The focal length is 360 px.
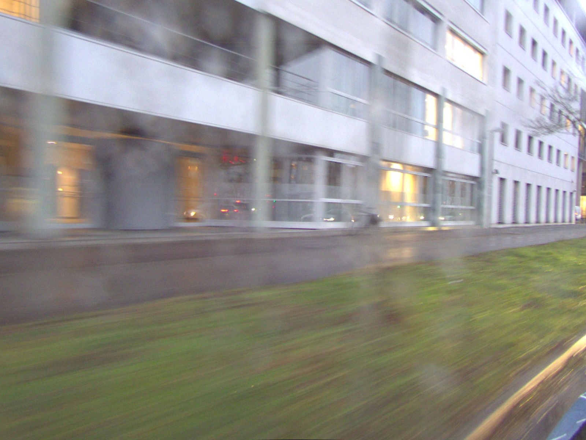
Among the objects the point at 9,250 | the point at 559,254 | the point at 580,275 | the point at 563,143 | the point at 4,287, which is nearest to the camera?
the point at 4,287

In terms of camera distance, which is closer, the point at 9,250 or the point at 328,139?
the point at 9,250

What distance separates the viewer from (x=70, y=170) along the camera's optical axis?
15867mm

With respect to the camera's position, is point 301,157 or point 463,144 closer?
point 301,157

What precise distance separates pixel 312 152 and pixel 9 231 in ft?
29.4

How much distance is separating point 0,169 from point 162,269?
627 centimetres

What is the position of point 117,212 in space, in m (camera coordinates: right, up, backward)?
(-4.96, 0.21, -10.36)

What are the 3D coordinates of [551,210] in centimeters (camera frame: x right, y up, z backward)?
(2239, 79, -3109)

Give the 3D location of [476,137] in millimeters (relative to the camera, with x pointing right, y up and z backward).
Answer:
(10468, 4522, -20487)

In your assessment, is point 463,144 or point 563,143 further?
point 563,143

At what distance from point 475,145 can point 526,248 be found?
12149 mm

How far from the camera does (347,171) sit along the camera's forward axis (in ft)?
50.6

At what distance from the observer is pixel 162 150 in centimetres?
1080

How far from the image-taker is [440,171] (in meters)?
17.7

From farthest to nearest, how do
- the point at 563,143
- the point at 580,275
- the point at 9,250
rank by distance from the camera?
1. the point at 563,143
2. the point at 580,275
3. the point at 9,250

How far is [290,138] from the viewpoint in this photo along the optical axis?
1157 cm

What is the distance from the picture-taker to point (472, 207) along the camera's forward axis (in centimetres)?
2162

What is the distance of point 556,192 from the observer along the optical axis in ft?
103

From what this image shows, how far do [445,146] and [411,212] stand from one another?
12.0 ft

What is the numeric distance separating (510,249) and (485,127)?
13762mm

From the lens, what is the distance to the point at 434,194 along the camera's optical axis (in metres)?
17.9

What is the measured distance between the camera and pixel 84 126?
10.4 meters

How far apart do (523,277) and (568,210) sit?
35.9 meters
